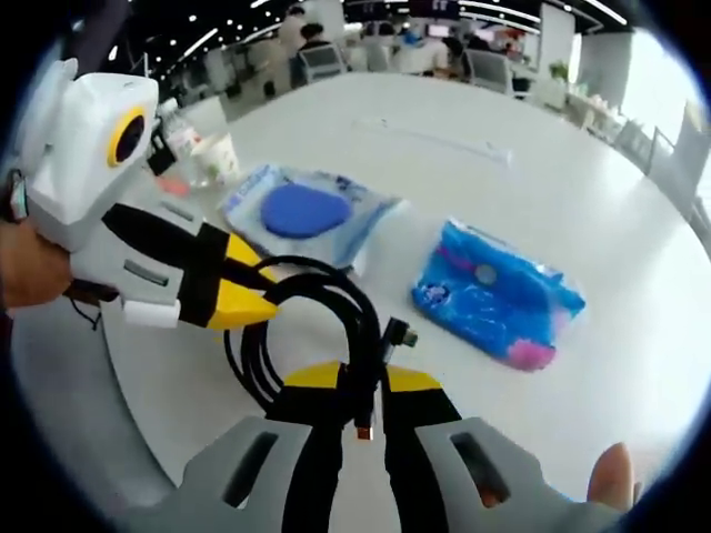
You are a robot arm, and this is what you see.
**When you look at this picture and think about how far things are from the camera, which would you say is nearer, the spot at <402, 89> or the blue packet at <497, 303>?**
blue packet at <497, 303>

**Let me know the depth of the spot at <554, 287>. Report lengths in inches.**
5.2

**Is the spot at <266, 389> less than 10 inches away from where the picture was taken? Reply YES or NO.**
YES

